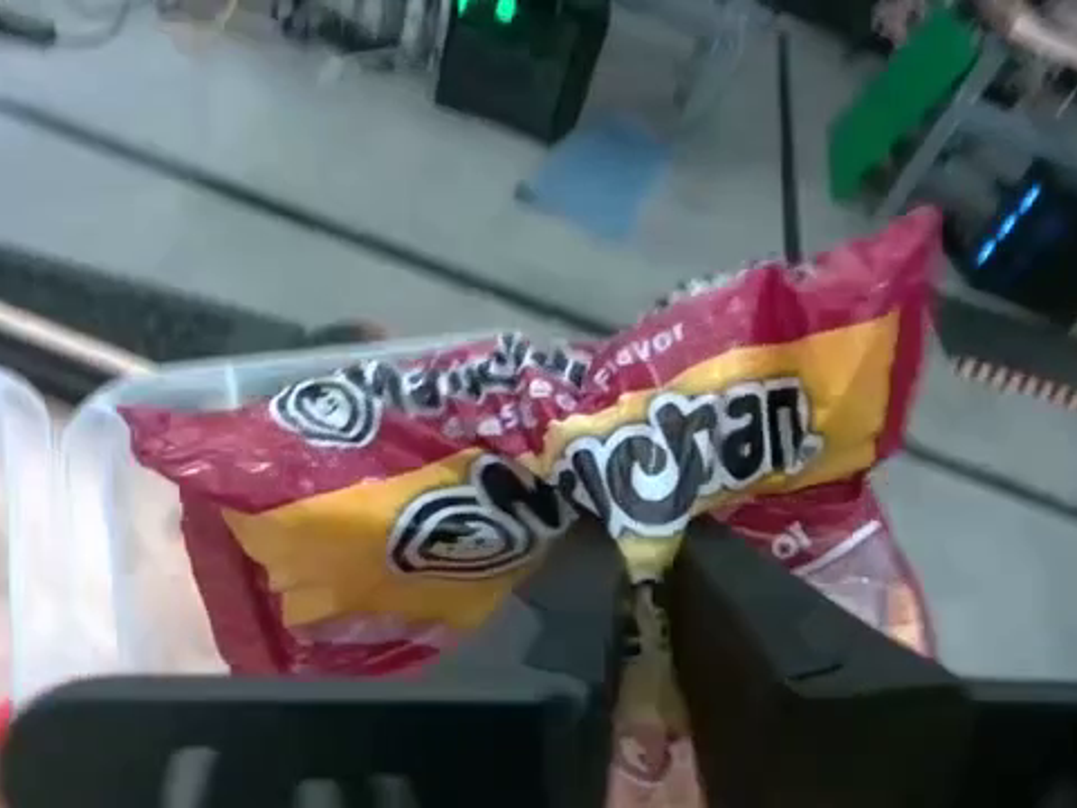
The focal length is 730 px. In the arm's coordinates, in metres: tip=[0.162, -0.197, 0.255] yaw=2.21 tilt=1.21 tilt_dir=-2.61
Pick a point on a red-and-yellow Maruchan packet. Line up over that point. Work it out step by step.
Red-and-yellow Maruchan packet: at (588, 485)
Spot straight below the gripper: (645, 531)
Offset right in the picture ≈ -0.013 m
Offset up in the picture ≈ -0.005 m (as if seen from straight overhead; perspective puts the point's pixel above the landing spot)
Picture right, in the arm's axes = (cos(yaw), sin(yaw)) = (cos(2.21), sin(2.21)) = (-0.597, 0.803)
Picture up, in the arm's axes = (-sin(yaw), cos(yaw)) = (-0.803, -0.597)
Move = offset right × picture right + offset up × picture up = -0.013 × (-0.597, 0.803) + (-0.005) × (-0.803, -0.597) = (0.012, -0.007) m
Goal = tip + move = (0.162, -0.197) + (0.012, -0.007) = (0.174, -0.204) m
Length of the move = √(0.012² + (-0.007)²) = 0.014 m
Lined up before the move (within 0.02 m)? 0.014 < 0.02, so yes
